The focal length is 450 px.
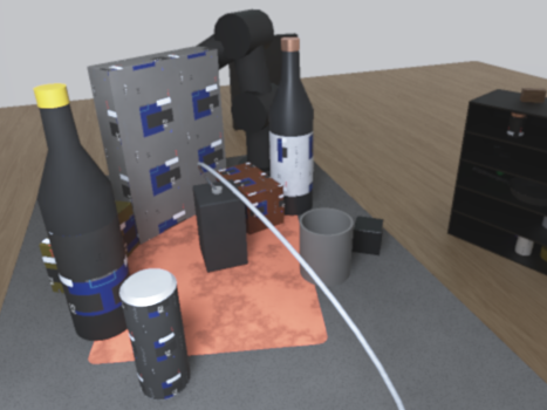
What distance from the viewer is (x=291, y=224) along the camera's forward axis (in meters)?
0.776

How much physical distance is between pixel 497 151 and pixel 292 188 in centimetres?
172.7

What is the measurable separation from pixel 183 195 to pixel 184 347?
0.349 m

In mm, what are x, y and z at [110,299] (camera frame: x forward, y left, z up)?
(536, 191, -110)

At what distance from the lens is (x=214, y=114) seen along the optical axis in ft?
2.540

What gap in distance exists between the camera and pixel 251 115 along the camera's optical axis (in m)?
0.836

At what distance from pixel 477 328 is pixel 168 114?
529mm

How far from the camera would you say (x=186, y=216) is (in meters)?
0.796

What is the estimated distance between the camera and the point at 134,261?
695 millimetres

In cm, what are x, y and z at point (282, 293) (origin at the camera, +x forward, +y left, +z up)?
(62.0, -1.3, -12.1)

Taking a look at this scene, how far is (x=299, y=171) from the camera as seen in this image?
760 millimetres

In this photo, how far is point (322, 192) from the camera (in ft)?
2.874

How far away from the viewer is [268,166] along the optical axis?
0.904 m

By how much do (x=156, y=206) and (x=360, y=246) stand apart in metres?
0.334

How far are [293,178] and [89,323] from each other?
1.258 ft

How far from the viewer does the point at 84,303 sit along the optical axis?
527 mm

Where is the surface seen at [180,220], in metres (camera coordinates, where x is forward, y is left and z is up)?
(0.788, 0.162, -0.027)
